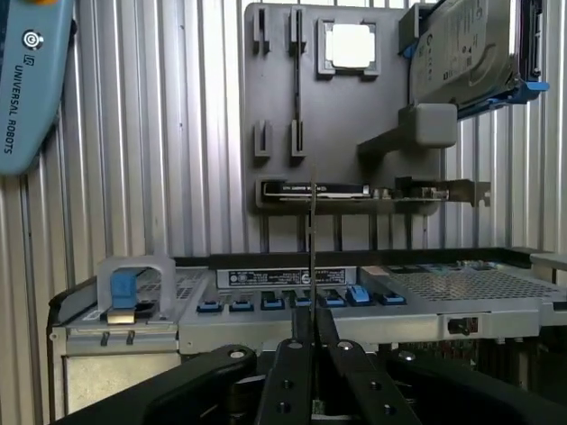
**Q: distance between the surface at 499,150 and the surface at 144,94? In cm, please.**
39.3

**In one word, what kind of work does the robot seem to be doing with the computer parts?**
Assembly

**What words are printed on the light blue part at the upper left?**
Universal Robots

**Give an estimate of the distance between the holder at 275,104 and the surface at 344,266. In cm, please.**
18.2

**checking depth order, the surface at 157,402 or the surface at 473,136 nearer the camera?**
surface at 157,402

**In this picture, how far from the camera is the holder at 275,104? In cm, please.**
36.6

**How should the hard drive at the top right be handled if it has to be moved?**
Hold it gently by its sides and avoid dropping or knocking it.

